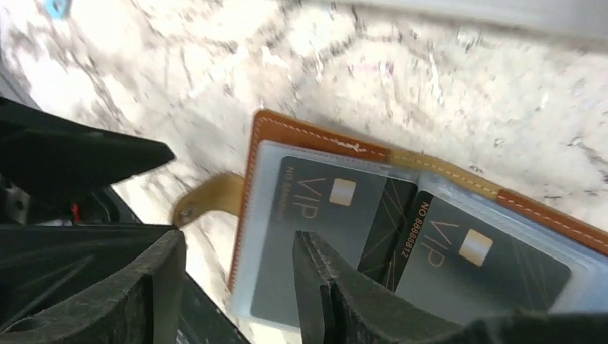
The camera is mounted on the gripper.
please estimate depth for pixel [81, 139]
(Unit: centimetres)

18.7 centimetres

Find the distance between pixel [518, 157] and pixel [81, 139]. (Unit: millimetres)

175 millimetres

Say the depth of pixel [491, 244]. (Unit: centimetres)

15.2 centimetres

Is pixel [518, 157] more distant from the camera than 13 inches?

No

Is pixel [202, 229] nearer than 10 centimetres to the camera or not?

No

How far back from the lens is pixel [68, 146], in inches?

7.4 inches

